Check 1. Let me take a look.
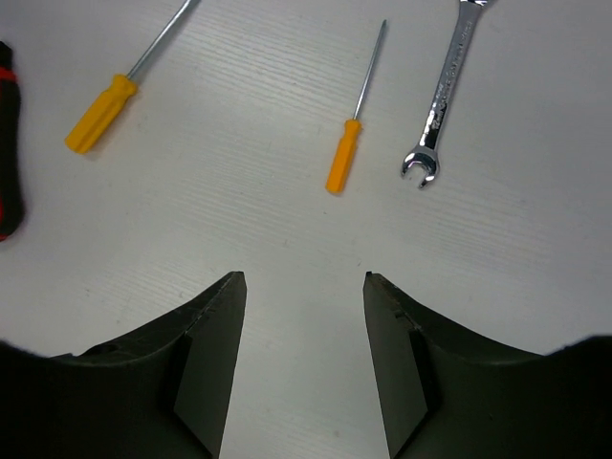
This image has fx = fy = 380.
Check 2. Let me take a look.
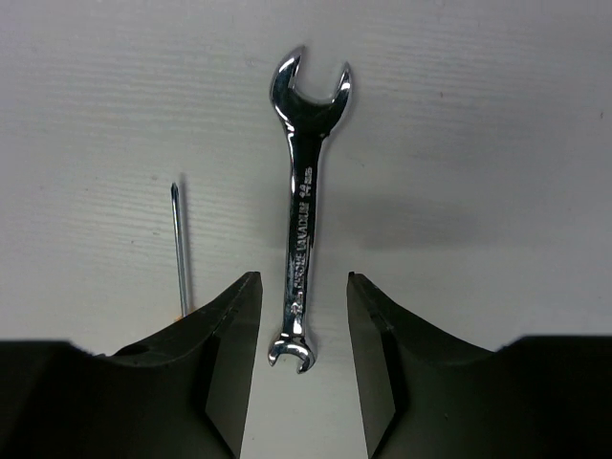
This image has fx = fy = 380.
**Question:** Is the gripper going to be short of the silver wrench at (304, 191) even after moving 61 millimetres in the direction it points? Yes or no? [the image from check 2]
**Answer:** No.

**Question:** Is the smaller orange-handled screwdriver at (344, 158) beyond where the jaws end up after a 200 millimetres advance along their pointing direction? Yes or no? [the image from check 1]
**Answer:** No.

